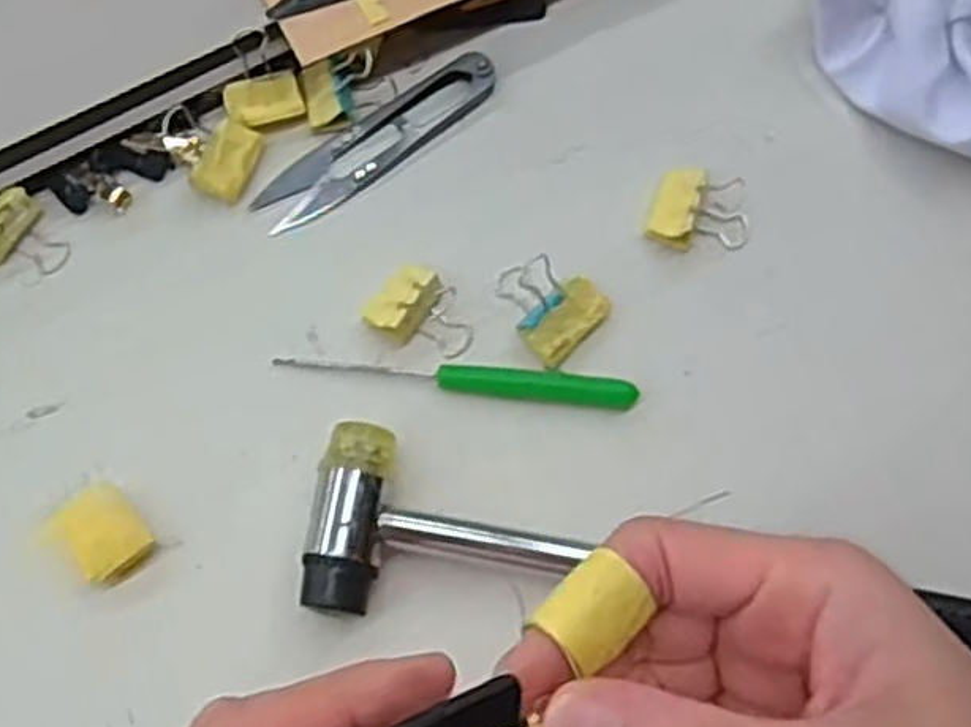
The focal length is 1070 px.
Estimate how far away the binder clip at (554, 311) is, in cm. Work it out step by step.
Edge pixels: (506, 268), (581, 344)
True size ~ 3.7 cm
Size in the image = sqrt((581 - 506)**2 + (344 - 268)**2) = 107 px
Depth = focal length * true size / size in the image = 1070 * 3.7 / 107 = 37.0 cm
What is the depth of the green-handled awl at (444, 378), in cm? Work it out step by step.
Edge pixels: (273, 358), (639, 397)
True size ~ 12.5 cm
Size in the image = sqrt((639 - 273)**2 + (397 - 358)**2) = 368 px
Depth = focal length * true size / size in the image = 1070 * 12.5 / 368 = 36.3 cm
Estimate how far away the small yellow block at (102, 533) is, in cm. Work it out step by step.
Edge pixels: (72, 496), (131, 570)
True size ~ 3.1 cm
Size in the image = sqrt((131 - 72)**2 + (570 - 496)**2) = 95 px
Depth = focal length * true size / size in the image = 1070 * 3.1 / 95 = 34.9 cm
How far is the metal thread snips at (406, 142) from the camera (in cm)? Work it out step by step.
Edge pixels: (255, 210), (486, 55)
True size ~ 10.3 cm
Size in the image = sqrt((486 - 255)**2 + (210 - 55)**2) = 278 px
Depth = focal length * true size / size in the image = 1070 * 10.3 / 278 = 39.6 cm
